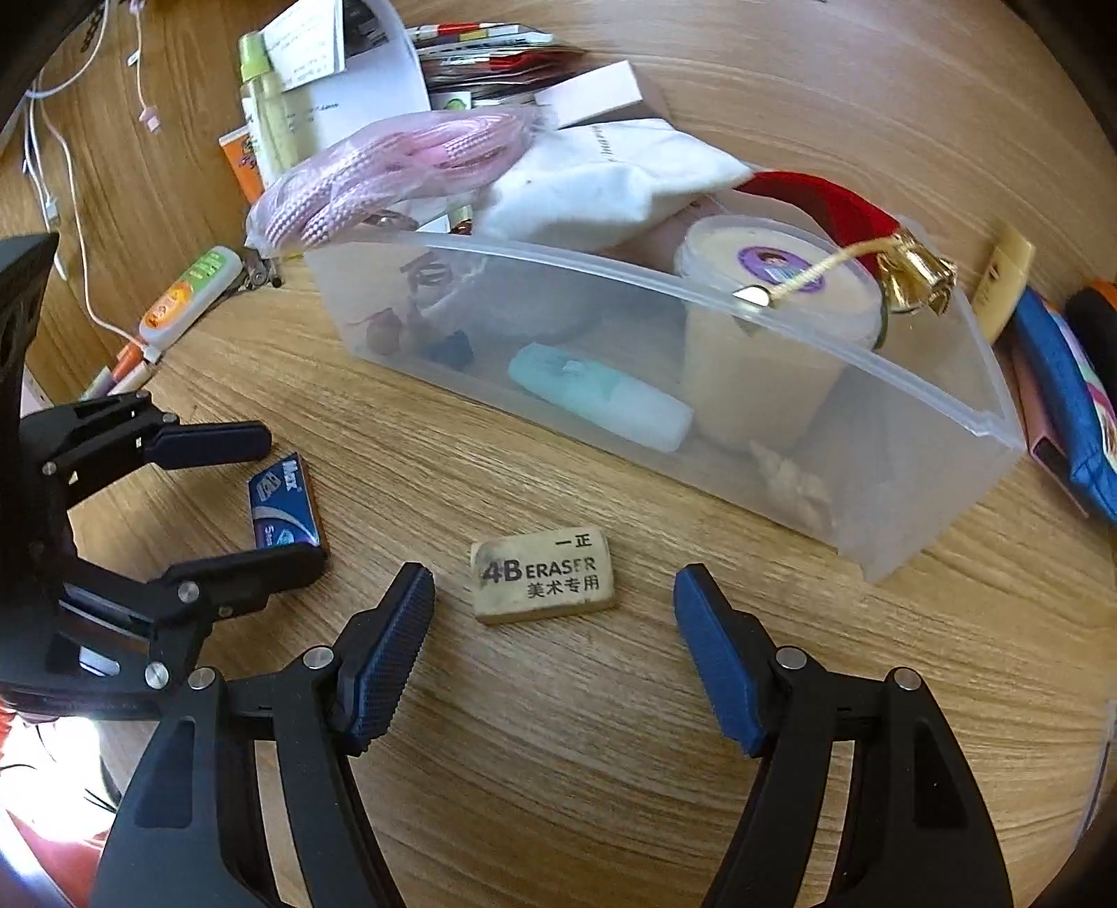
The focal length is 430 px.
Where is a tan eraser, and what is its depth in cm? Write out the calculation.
Pixel: (556, 572)
Opposite edges: (474, 582), (610, 566)
Size in pixels = sqrt((610 - 474)^2 + (582 - 566)^2) = 137 px
Physical size ≈ 3.8 cm
Distance = focal length * physical size / size in pixels = 430 * 3.8 / 137 = 11.9 cm
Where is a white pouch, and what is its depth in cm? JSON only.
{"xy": [587, 187], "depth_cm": 12.2}
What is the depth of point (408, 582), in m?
0.104
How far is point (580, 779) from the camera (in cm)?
9.1
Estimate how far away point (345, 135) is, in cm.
22.7
